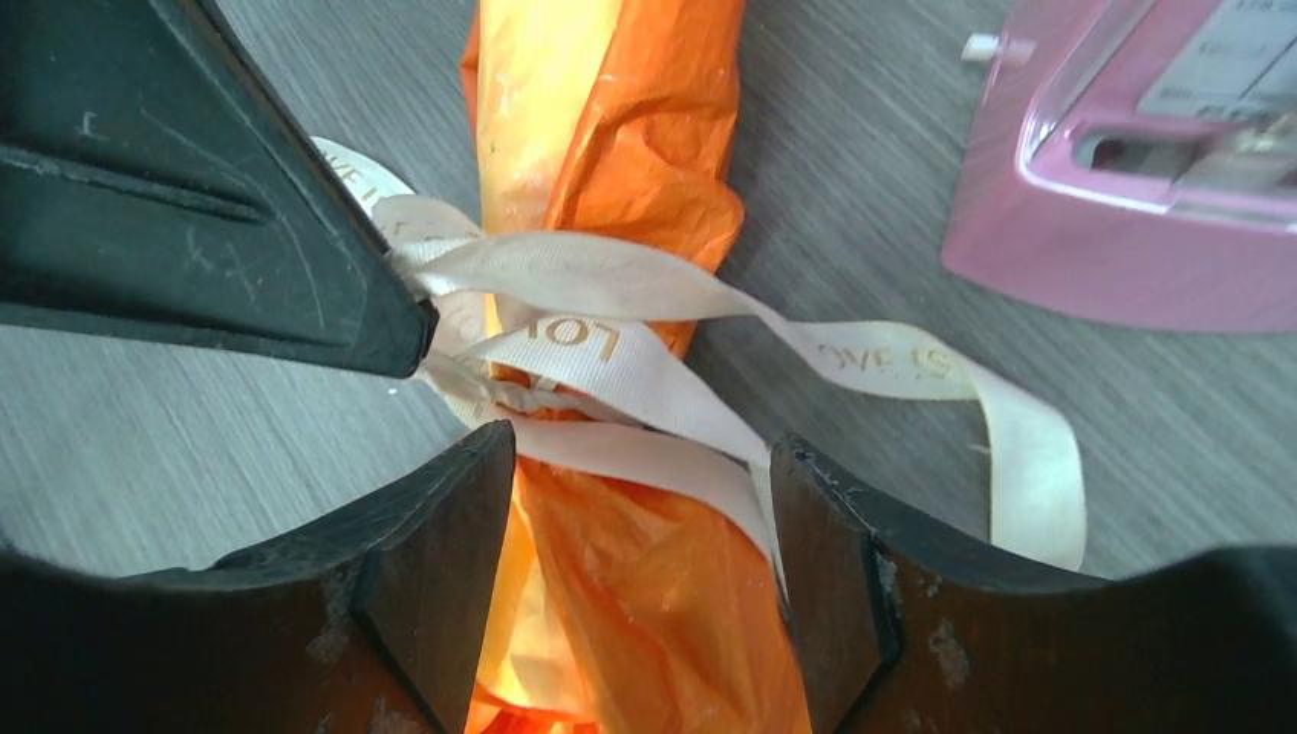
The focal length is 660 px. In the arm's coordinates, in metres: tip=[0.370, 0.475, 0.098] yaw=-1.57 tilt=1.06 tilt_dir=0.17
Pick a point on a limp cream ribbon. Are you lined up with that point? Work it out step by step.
Limp cream ribbon: at (588, 283)
Spot straight below the gripper: (659, 446)
Error right in the image ≈ -0.008 m
Error up in the image ≈ 0.034 m
Image right, in the arm's axes = (cos(yaw), sin(yaw)) = (cos(-1.57), sin(-1.57)) = (0.001, -1.000)
Image up, in the arm's axes = (-sin(yaw), cos(yaw)) = (1.000, 0.001)
Move = error right × image right + error up × image up = -0.008 × (0.001, -1.000) + 0.034 × (1.000, 0.001) = (0.034, 0.008) m
Target = tip + move = (0.370, 0.475) + (0.034, 0.008) = (0.404, 0.483) m
Length of the move = √(0.034² + 0.008²) = 0.035 m
Lined up (within 0.02 m)? 0.035 ≥ 0.02, so no
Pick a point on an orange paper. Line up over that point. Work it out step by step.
Orange paper: at (637, 646)
Spot straight below the gripper: (659, 446)
Error right in the image ≈ -0.002 m
Error up in the image ≈ -0.046 m
Image right, in the arm's axes = (cos(yaw), sin(yaw)) = (cos(-1.57), sin(-1.57)) = (0.001, -1.000)
Image up, in the arm's axes = (-sin(yaw), cos(yaw)) = (1.000, 0.001)
Move = error right × image right + error up × image up = -0.002 × (0.001, -1.000) + (-0.046) × (1.000, 0.001) = (-0.046, 0.002) m
Target = tip + move = (0.370, 0.475) + (-0.046, 0.002) = (0.324, 0.477) m
Length of the move = √((-0.046)² + 0.002²) = 0.046 m
Lined up before the move (within 0.02 m)? 0.046 ≥ 0.02, so no
